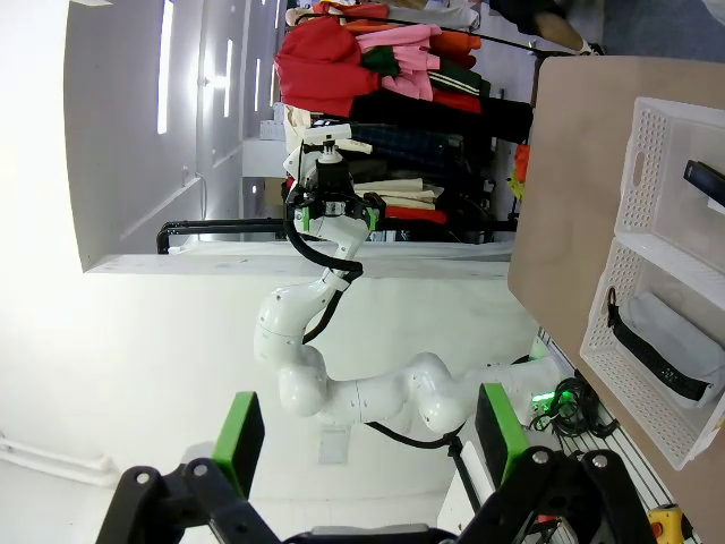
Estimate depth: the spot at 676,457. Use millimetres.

387 millimetres

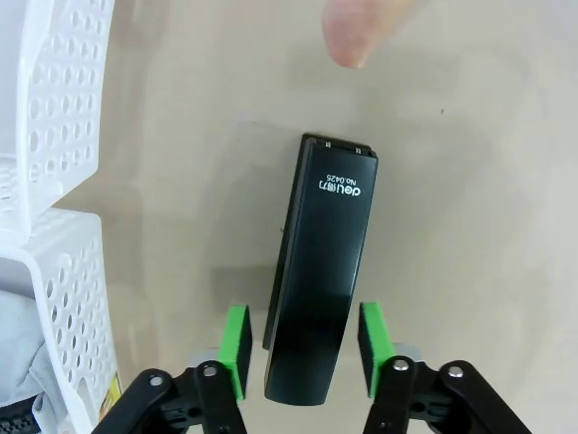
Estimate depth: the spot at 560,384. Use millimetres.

213 millimetres

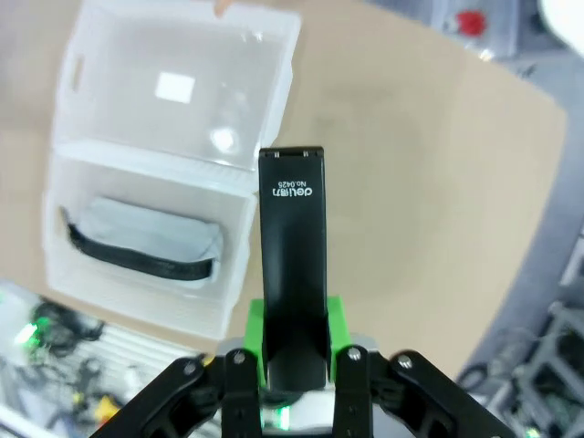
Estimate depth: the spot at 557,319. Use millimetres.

1559 millimetres

